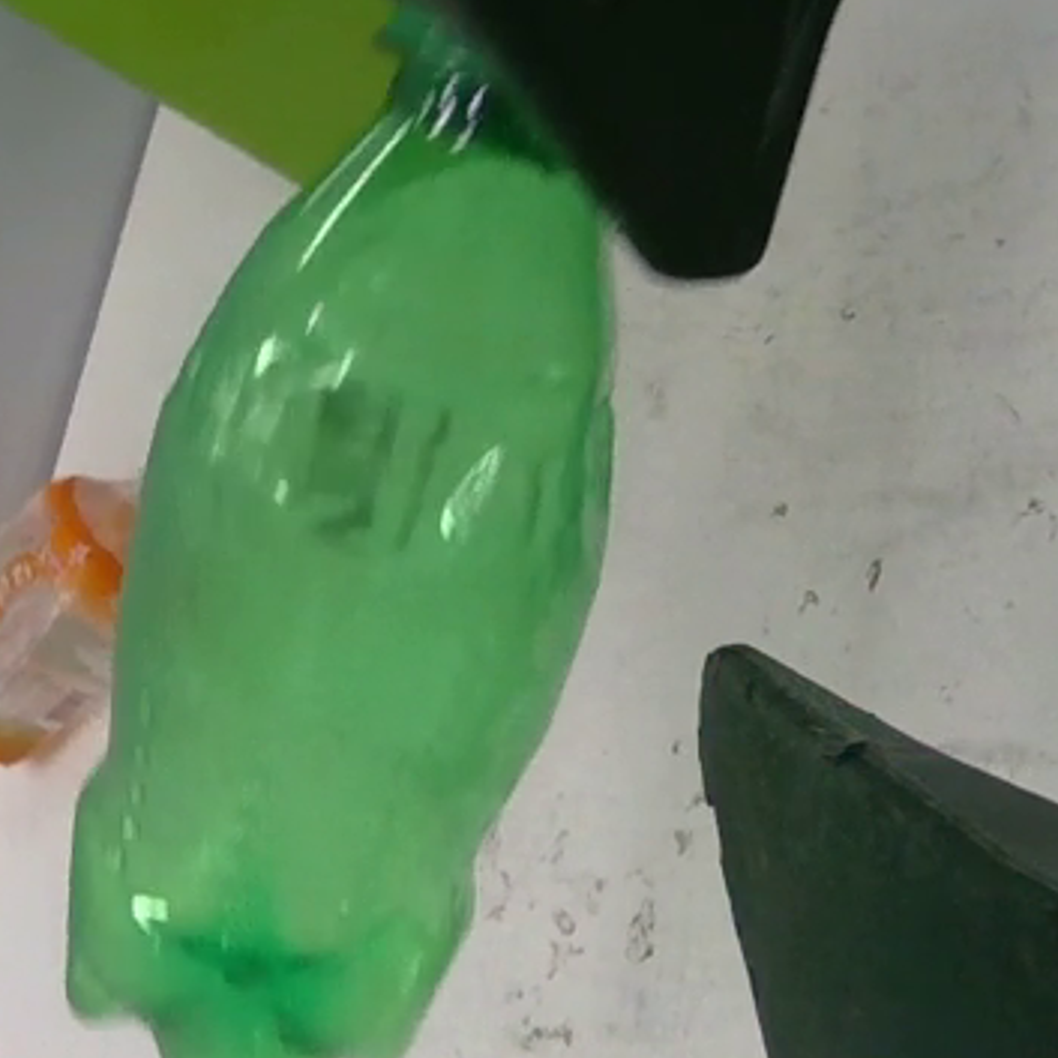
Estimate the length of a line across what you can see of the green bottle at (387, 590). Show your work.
Real size ≈ 5.4 cm
Edge pixels: (141, 506), (572, 654)
Size in pixels = √((572 - 141)² + (654 - 506)²) = 456 px
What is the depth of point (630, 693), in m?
0.49
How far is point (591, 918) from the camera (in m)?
0.47
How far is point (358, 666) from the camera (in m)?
0.14
